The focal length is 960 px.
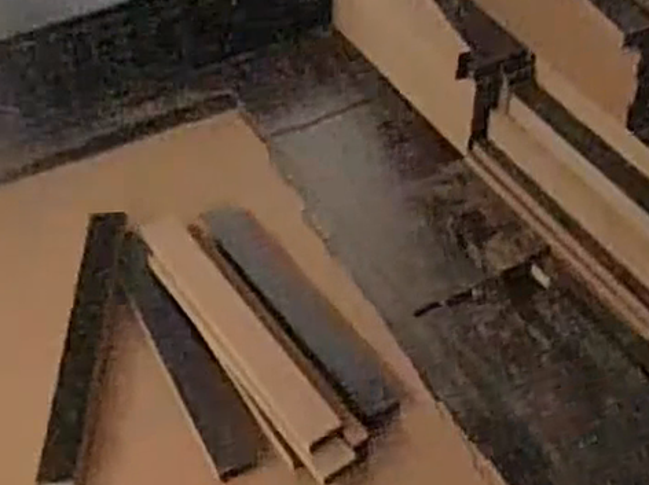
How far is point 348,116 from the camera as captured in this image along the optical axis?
2.205ft

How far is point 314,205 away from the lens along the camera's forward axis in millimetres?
611

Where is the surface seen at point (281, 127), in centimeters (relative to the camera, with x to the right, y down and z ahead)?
(-3.0, -7.9, 66.7)

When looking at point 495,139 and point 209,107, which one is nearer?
point 495,139

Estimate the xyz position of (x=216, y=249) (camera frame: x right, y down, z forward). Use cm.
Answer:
(-6.2, 0.4, 56.6)

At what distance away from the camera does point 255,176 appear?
2.042ft

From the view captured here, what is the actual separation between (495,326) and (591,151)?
4.58 inches

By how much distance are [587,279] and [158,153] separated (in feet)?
0.916

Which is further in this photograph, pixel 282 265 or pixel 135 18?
pixel 135 18

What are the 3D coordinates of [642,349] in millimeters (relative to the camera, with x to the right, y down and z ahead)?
(175, 59, 519)

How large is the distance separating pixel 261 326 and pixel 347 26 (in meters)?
0.268

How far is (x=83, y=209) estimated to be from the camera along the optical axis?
1.921 feet

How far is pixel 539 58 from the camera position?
57.4 centimetres

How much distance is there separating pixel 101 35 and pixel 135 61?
1.11 inches

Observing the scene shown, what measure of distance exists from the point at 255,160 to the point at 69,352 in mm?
181

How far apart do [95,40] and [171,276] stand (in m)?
0.190

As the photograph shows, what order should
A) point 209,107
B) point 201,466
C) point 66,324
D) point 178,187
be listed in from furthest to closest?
point 209,107 → point 178,187 → point 66,324 → point 201,466

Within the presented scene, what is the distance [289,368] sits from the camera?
0.487 meters

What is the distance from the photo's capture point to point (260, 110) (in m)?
0.679

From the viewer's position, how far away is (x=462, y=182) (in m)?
0.618

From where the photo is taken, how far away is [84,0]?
640 mm

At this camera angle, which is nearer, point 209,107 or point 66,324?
point 66,324

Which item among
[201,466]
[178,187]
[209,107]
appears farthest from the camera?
[209,107]
